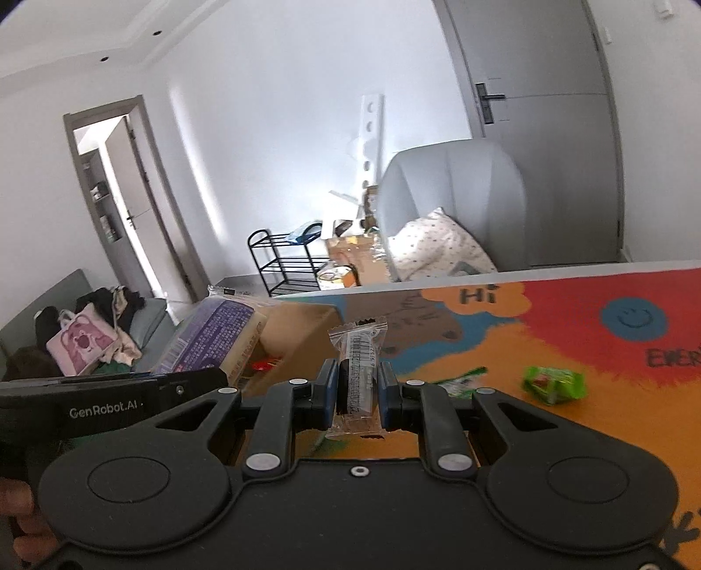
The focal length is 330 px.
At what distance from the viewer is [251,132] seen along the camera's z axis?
6.869 ft

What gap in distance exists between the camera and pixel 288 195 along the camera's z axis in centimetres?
225.7

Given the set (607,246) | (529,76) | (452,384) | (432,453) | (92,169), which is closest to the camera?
(432,453)

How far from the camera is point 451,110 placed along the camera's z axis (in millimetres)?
1574

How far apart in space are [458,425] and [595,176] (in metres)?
1.984

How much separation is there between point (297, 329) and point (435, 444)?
294 mm

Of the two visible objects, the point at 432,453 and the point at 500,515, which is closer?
the point at 500,515

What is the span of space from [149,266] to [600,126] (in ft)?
14.127

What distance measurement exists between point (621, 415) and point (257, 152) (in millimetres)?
2456

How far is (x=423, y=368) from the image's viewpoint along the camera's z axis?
34.5 centimetres

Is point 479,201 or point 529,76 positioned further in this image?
point 529,76

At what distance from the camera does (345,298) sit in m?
0.543

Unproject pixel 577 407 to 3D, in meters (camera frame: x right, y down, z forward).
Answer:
(0.192, 0.105, 0.230)

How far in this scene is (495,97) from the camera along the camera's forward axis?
1441mm

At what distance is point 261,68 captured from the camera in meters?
1.805

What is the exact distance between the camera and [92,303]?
1.375 metres

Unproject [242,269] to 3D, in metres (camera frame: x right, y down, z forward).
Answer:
(-1.073, -0.181, 2.844)
